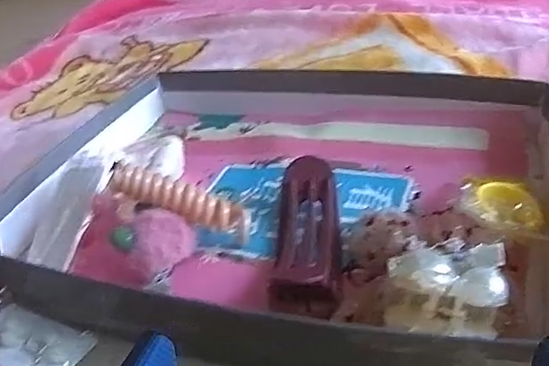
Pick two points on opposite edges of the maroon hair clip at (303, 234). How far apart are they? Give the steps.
Real size ≈ 3.1 cm
Edge pixels: (278, 232), (339, 239)
Apparent size = √((339 − 278)² + (239 − 232)²) = 61 px
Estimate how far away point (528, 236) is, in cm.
23.3
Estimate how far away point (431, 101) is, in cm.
37.3
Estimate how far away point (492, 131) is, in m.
0.361
